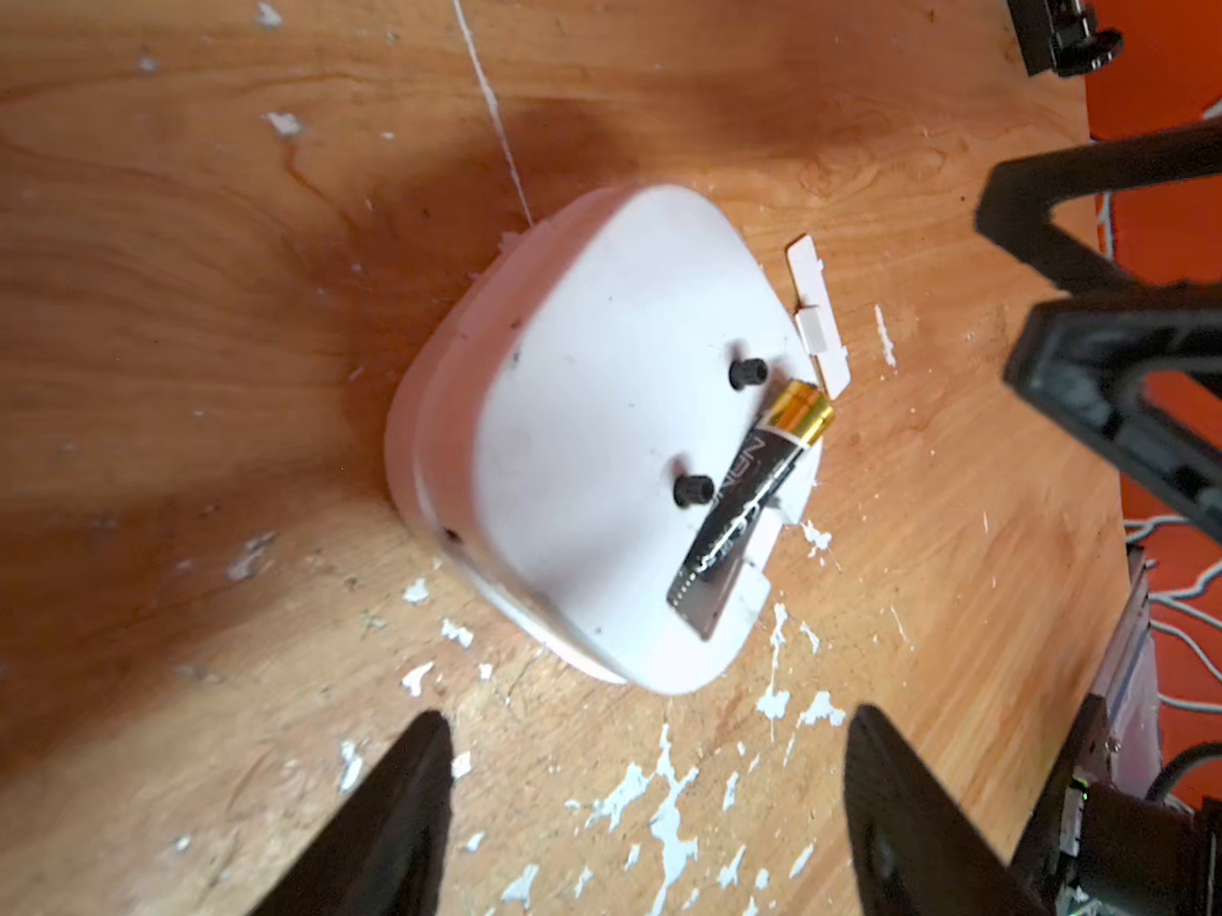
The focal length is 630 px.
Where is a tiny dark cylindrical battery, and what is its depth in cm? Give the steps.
Location: (797, 420)
Edge pixels: (683, 617), (812, 384)
Span in the image = √((812 − 683)² + (617 − 384)²) = 266 px
Actual span ≈ 5.9 cm
Depth = focal length × actual span / span in the image = 630 × 5.9 / 266 = 14.0 cm
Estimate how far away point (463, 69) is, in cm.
14.1
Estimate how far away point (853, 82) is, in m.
0.257
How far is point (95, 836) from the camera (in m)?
0.097
